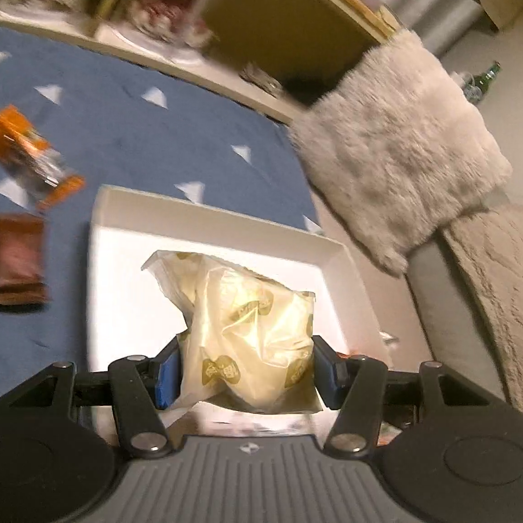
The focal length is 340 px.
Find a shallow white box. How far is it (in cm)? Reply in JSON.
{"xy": [131, 318], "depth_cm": 28.1}
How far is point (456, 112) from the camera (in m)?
0.486
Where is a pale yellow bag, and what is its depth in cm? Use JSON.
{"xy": [245, 341], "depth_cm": 12.6}
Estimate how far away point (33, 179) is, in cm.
26.6
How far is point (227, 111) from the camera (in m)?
0.537
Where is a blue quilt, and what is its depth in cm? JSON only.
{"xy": [202, 146], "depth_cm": 45.6}
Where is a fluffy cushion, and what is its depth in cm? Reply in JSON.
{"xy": [397, 149], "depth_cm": 51.9}
